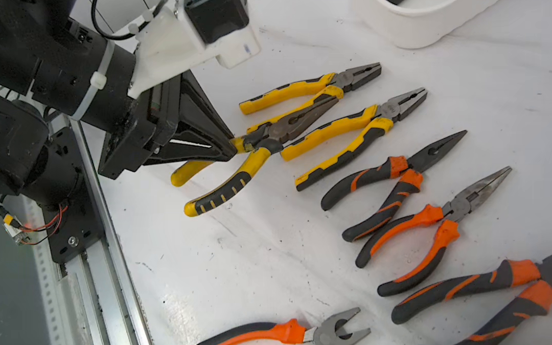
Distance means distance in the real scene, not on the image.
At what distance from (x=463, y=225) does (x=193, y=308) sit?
277 mm

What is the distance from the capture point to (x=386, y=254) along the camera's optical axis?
1.116 ft

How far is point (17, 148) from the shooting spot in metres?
0.35

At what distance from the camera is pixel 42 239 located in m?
0.42

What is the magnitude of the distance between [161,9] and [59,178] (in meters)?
0.31

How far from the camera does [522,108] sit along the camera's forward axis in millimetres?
379

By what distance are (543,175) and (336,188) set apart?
19.0cm

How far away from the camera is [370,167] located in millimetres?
384

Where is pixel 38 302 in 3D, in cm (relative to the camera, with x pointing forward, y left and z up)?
(39.3, 28.9, -14.8)

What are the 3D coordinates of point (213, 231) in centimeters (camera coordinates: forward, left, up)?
(38.9, 7.4, -6.3)

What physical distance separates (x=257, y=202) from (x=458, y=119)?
23.4 cm

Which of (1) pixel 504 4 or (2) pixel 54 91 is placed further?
(1) pixel 504 4

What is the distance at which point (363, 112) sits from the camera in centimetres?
40.2

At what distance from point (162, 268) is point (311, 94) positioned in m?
0.27

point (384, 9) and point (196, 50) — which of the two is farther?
point (384, 9)

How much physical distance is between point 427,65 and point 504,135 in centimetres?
11.5

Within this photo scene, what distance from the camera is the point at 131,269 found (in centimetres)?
38.8

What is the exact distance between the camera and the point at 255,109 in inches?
17.56

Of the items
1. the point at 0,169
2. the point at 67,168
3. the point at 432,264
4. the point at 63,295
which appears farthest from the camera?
the point at 67,168

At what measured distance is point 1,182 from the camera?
1.185 feet

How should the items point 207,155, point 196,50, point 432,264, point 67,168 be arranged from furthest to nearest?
point 67,168 > point 432,264 > point 207,155 > point 196,50

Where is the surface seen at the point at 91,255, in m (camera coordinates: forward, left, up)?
(0.409, 0.230, -0.097)

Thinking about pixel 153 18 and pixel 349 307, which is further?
pixel 349 307
